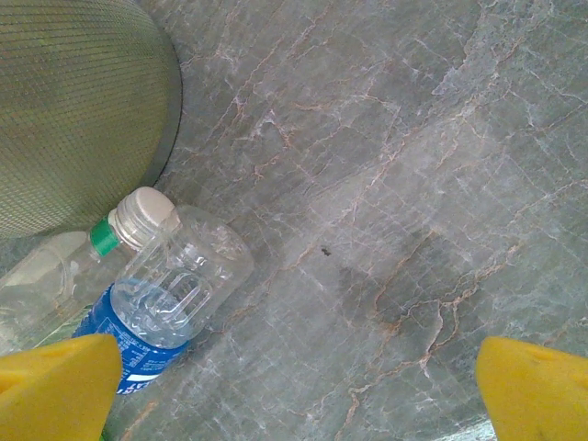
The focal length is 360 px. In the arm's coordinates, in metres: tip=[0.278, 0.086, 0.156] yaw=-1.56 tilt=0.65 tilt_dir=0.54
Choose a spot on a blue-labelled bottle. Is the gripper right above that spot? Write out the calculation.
Blue-labelled bottle: at (160, 302)
Spot straight below the gripper: (380, 293)
Offset right in the image ≈ -0.119 m
Offset up in the image ≈ -0.004 m
Image right, in the arm's axes = (cos(yaw), sin(yaw)) = (cos(-1.56), sin(-1.56)) = (0.011, -1.000)
Image up, in the arm's axes = (-sin(yaw), cos(yaw)) = (1.000, 0.011)
Move = offset right * image right + offset up * image up = -0.119 * (0.011, -1.000) + (-0.004) * (1.000, 0.011) = (-0.005, 0.119) m
Target = tip + move = (0.278, 0.086) + (-0.005, 0.119) = (0.273, 0.205) m
Distance to move = sqrt((-0.005)^2 + 0.119^2) = 0.119 m
Lined up (within 0.02 m)? 0.119 >= 0.02, so no
